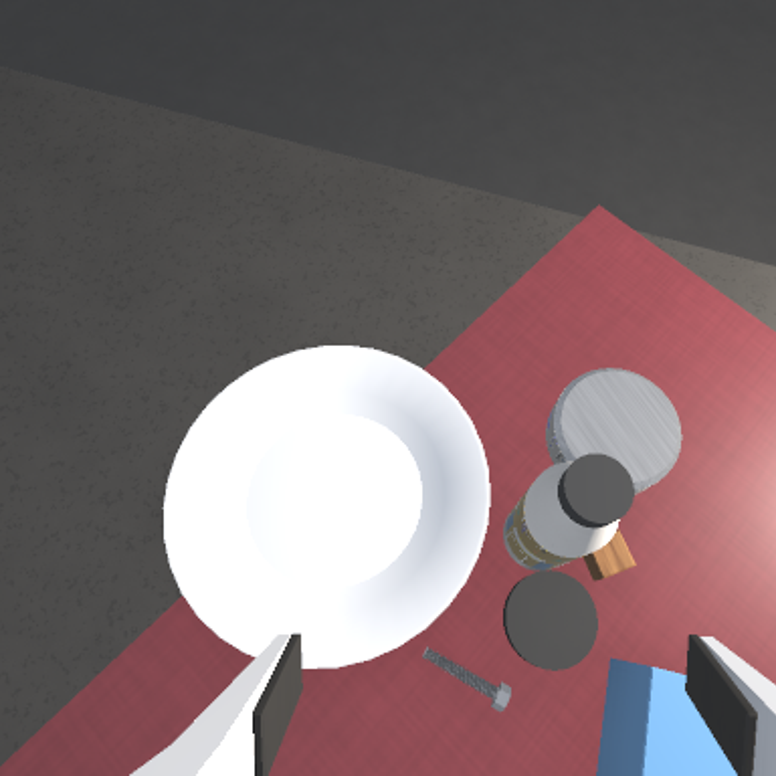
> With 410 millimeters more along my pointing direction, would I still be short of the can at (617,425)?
Nope
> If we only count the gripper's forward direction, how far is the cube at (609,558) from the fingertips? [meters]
0.210 meters
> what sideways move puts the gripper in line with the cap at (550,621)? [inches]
1.9 inches to the right
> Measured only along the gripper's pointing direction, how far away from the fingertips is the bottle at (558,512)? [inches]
4.9 inches
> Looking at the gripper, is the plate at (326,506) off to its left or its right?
Left
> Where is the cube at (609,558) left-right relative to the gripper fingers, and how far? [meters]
0.087 meters to the right
